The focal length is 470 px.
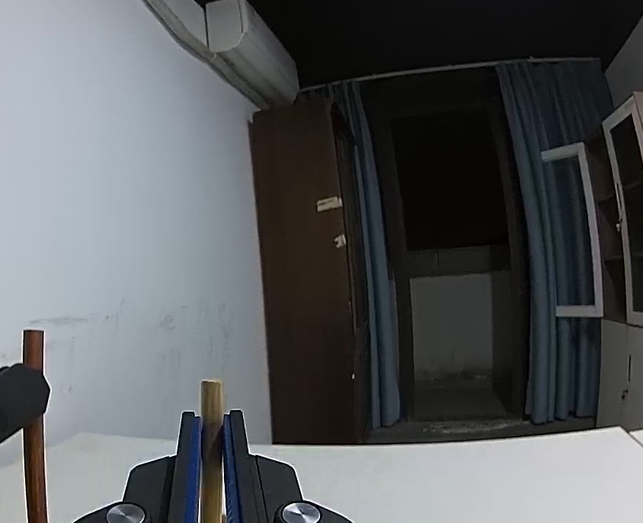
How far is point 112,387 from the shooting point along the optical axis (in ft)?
3.730

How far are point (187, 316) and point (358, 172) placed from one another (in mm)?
1928

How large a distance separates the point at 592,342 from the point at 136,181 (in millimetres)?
2756

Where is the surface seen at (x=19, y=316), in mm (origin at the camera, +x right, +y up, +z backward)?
(-645, -108, -853)

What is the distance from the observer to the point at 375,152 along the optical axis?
3310 mm

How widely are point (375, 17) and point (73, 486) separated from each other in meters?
2.855

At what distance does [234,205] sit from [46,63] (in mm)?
1198

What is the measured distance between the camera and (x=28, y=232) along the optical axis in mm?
911

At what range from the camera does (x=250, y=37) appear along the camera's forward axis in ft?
6.800

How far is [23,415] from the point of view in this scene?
4.34 inches

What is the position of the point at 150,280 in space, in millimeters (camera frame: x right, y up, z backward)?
(-529, -54, -1387)

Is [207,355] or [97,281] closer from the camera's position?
[97,281]

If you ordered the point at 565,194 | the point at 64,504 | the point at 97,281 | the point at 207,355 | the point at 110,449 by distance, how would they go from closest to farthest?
the point at 64,504 < the point at 110,449 < the point at 97,281 < the point at 207,355 < the point at 565,194

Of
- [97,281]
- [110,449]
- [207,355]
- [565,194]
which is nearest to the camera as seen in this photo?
[110,449]

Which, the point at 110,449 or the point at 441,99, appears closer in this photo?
the point at 110,449

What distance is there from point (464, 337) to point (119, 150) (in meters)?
2.861

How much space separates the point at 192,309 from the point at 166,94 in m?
0.822

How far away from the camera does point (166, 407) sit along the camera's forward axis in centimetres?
138.7

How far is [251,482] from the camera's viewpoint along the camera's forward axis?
88mm

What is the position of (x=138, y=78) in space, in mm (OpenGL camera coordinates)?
(-592, 646, -1440)

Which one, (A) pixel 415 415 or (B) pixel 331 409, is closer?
(B) pixel 331 409

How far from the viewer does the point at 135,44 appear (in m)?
1.439

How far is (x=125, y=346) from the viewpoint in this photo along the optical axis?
3.998 ft
